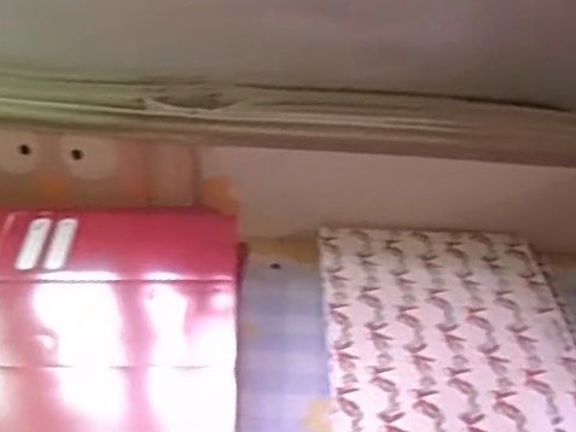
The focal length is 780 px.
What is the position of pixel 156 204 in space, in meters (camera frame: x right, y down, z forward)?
(-0.113, -0.010, 0.683)

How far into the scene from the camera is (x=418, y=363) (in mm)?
534

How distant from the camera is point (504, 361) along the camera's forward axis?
0.539 metres

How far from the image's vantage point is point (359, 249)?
2.105 feet

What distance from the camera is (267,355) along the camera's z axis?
1.832 feet

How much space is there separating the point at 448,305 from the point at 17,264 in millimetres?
317

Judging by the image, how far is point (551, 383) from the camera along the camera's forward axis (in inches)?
20.63

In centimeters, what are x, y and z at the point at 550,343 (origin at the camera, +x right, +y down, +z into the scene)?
(18.8, 9.1, 55.6)

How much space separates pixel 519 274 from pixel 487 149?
0.117 metres

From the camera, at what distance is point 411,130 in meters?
0.690

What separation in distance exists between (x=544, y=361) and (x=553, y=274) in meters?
0.132

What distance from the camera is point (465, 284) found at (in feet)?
2.005

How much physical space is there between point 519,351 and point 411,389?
90mm

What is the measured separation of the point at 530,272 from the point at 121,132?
0.352 m

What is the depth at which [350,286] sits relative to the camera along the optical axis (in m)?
0.600

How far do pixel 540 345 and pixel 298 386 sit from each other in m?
0.175

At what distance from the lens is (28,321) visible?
55.1 centimetres

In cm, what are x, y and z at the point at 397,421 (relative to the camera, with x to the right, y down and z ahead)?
(7.0, 12.9, 49.0)
